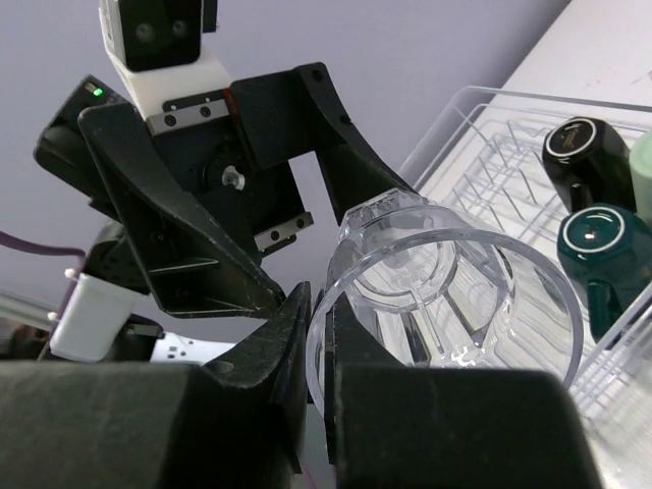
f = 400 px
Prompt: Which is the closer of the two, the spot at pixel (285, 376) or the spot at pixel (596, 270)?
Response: spot at pixel (285, 376)

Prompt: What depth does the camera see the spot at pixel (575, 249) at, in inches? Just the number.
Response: 13.7

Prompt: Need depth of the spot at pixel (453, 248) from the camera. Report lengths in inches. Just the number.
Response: 7.9

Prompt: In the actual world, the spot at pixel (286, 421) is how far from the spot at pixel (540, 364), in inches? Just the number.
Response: 5.0

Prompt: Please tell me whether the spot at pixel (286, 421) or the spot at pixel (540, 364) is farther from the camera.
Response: spot at pixel (540, 364)

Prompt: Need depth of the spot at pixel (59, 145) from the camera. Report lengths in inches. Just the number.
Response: 9.3

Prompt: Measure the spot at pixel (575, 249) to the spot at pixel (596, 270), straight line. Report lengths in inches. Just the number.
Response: 0.9

